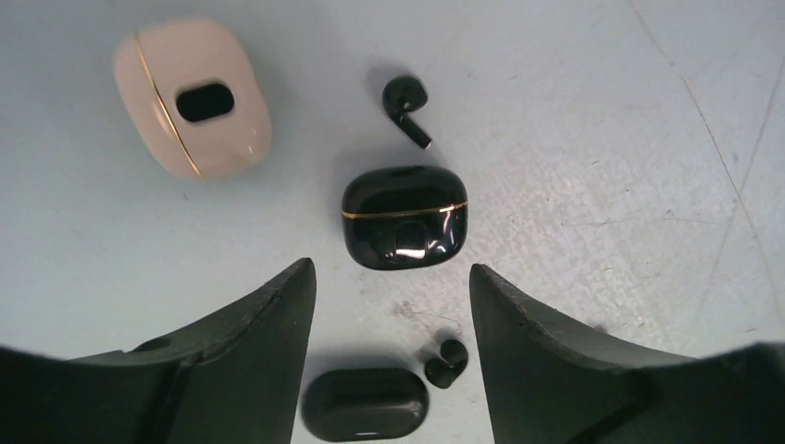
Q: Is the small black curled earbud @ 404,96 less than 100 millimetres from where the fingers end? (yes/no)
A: Yes.
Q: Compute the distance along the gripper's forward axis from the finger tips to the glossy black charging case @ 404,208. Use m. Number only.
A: 0.02
